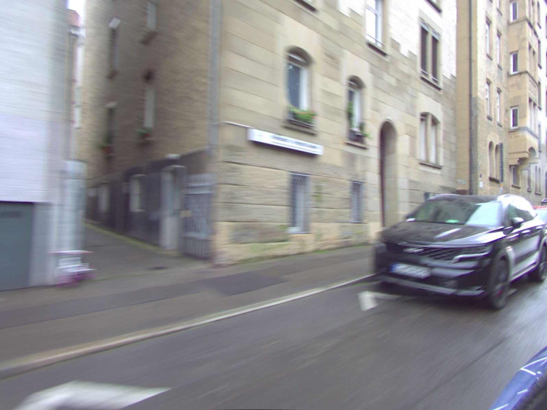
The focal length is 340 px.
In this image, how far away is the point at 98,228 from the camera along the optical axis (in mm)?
13220

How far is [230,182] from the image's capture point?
7.28 m

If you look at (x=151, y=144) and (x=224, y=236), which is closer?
(x=224, y=236)

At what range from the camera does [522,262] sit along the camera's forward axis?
5.77m

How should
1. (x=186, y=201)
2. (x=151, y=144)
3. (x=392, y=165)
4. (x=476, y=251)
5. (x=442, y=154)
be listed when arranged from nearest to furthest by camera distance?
1. (x=476, y=251)
2. (x=186, y=201)
3. (x=151, y=144)
4. (x=392, y=165)
5. (x=442, y=154)

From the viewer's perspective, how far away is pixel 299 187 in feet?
30.1

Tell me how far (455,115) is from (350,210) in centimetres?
1275

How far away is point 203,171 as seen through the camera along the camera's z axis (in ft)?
26.0

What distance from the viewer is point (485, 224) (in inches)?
213

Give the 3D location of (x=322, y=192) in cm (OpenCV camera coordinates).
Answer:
(133, -33, 934)

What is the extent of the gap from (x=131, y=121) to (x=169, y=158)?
3.51m

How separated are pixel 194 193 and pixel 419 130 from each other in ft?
31.6

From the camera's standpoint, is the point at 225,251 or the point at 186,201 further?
the point at 186,201

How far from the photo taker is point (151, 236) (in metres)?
10.0

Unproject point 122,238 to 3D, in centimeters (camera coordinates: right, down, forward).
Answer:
(-490, 104, 1082)

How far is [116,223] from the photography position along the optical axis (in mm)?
12341

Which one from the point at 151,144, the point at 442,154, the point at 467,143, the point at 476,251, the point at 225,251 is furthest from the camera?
the point at 467,143

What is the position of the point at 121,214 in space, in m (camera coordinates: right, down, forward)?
(-5.53, 0.32, 12.13)

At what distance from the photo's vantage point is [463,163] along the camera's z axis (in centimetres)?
1868

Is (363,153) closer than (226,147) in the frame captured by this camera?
No

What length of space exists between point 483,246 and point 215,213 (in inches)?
192

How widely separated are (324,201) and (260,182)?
7.57 feet

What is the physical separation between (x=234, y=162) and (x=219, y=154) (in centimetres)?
40
